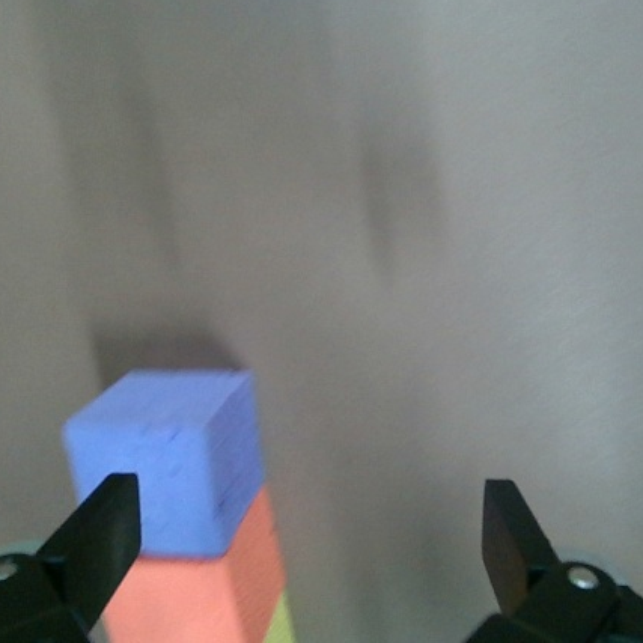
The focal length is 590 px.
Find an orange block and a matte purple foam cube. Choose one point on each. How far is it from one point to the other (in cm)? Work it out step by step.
Orange block: at (172, 598), depth ~ 24.4 cm
Matte purple foam cube: at (179, 428), depth ~ 22.7 cm
Offset across the image ~ 7.7 cm
Depth offset = 24.4 - 22.7 = 1.7 cm
Distance = sqrt(offset across the image**2 + depth offset**2) = sqrt(7.7**2 + 1.7**2) = 7.9 cm
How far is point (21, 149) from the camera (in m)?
0.269
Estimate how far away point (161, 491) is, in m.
0.234
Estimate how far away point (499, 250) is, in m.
0.252
